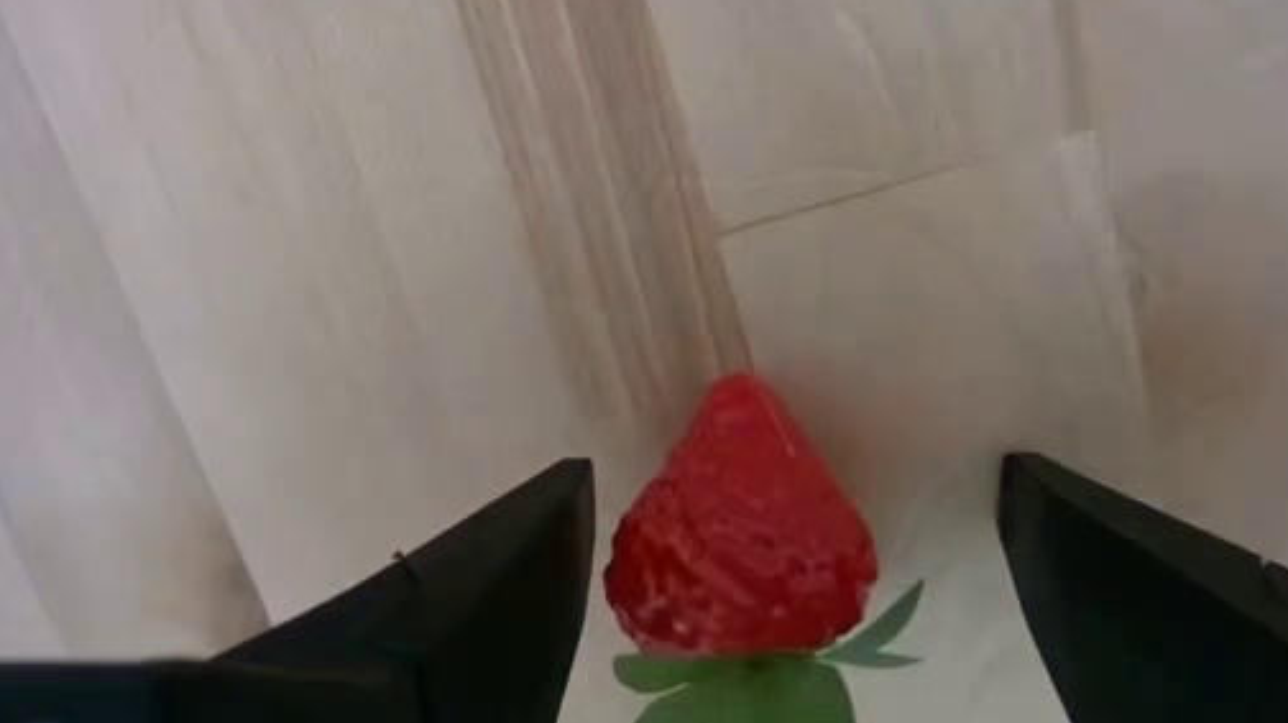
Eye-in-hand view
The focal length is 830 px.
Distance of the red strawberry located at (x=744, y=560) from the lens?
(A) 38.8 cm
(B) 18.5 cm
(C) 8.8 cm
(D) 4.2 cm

(C) 8.8 cm

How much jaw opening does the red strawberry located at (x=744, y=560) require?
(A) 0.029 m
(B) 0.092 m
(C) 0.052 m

(A) 0.029 m

